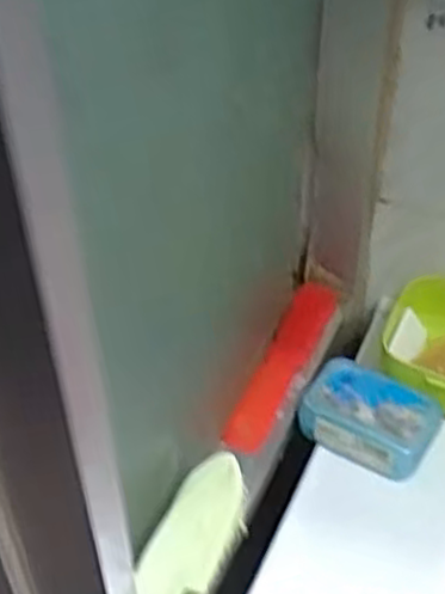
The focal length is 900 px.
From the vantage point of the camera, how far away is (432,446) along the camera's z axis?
734 millimetres

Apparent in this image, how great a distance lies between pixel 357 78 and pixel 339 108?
3.1 centimetres

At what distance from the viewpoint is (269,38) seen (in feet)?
2.277

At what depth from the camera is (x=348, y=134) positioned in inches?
30.18

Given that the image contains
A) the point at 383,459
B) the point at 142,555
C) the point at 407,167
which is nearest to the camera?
the point at 142,555

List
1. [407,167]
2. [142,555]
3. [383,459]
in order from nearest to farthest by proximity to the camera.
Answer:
[142,555] → [383,459] → [407,167]

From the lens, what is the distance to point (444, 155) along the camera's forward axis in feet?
2.493

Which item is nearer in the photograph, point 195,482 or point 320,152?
point 195,482

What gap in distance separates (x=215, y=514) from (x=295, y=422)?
14.8 centimetres

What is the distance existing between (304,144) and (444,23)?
0.163 m

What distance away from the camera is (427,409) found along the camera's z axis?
2.388 ft

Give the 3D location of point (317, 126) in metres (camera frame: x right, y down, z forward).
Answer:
(0.080, -0.140, 0.763)

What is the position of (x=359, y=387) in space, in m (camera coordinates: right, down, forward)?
(0.112, 0.074, 0.728)

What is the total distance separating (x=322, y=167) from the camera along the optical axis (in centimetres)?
78.8

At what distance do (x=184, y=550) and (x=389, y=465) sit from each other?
20.1cm

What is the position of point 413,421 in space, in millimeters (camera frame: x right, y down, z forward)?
(151, 97, 698)

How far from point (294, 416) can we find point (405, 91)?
0.276m

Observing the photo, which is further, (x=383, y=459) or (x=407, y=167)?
(x=407, y=167)

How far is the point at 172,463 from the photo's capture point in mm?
668

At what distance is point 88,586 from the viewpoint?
2.504ft

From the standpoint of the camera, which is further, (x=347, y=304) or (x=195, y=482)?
(x=347, y=304)

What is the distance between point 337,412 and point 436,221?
0.666 feet

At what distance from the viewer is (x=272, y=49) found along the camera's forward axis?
704 millimetres
